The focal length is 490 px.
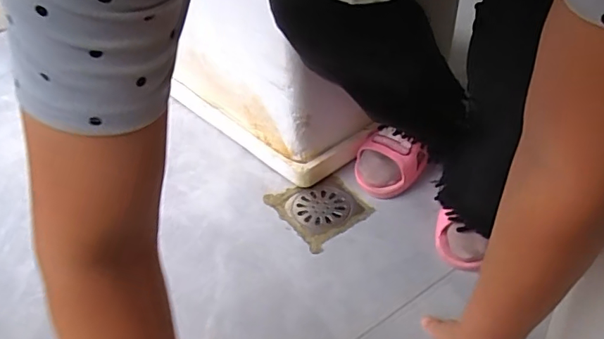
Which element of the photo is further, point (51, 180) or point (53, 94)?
point (51, 180)

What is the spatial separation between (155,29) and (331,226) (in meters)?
0.435

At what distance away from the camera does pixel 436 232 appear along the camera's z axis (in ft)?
1.993

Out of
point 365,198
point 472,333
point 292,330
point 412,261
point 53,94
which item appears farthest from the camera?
point 365,198

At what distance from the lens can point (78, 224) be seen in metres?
0.291

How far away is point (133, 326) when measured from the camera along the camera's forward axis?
0.990 feet

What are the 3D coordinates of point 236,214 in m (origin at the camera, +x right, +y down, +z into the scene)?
(-0.091, 0.063, 0.684)

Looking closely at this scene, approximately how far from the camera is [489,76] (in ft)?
1.431

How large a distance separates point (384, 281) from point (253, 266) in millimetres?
158

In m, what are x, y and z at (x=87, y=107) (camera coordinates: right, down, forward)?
(-0.109, -0.031, 0.251)

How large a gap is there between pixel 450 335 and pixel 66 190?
32.4cm

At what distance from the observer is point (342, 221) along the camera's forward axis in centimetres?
64.9

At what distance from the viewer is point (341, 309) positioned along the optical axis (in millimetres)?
543

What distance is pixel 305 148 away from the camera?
2.191ft

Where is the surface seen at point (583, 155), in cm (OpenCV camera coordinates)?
(13.7, -0.7, 23.9)

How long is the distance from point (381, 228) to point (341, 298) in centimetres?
12.2

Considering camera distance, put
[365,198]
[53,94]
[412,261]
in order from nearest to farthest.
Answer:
[53,94]
[412,261]
[365,198]

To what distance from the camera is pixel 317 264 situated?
593 mm

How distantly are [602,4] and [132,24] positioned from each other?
0.213 meters

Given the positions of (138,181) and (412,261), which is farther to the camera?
(412,261)

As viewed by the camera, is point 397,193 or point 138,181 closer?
point 138,181

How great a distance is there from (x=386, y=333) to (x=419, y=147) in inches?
10.78

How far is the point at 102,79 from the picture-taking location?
24.6 cm
